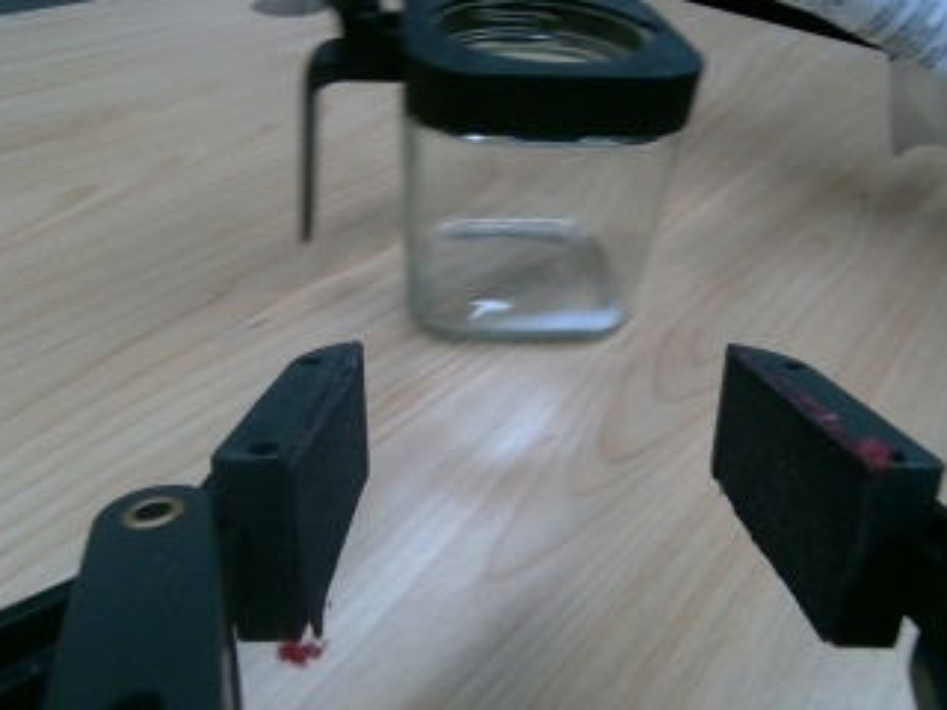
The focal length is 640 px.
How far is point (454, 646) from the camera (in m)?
0.130
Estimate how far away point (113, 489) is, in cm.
15.2
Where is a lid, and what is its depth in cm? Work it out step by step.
Pixel: (543, 69)
Endpoints: (403, 69), (699, 69)
Apparent size = 699 - 403 = 296 px
Actual size ≈ 6.8 cm
Depth = focal length × actual size / apparent size = 640 × 6.8 / 296 = 14.7 cm
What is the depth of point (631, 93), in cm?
14.5
